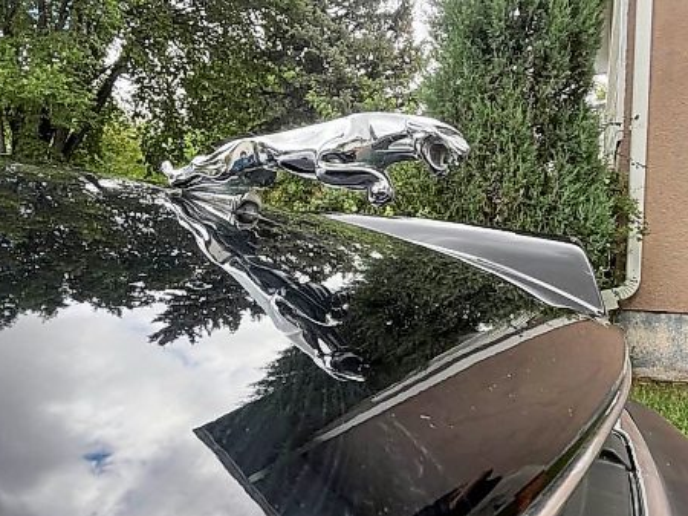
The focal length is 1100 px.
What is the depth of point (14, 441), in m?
0.44
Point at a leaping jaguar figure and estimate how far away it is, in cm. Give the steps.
Position in the image: (327, 153)
Endpoints: (165, 172), (465, 141)
Apparent span = √((465 − 165)² + (172 − 141)²) = 302 px
Actual span ≈ 18.0 cm
Depth = focal length × actual span ÷ apparent span = 1100 × 18.0 ÷ 302 = 65.6 cm
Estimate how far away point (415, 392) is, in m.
0.49
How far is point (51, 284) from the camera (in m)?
0.52
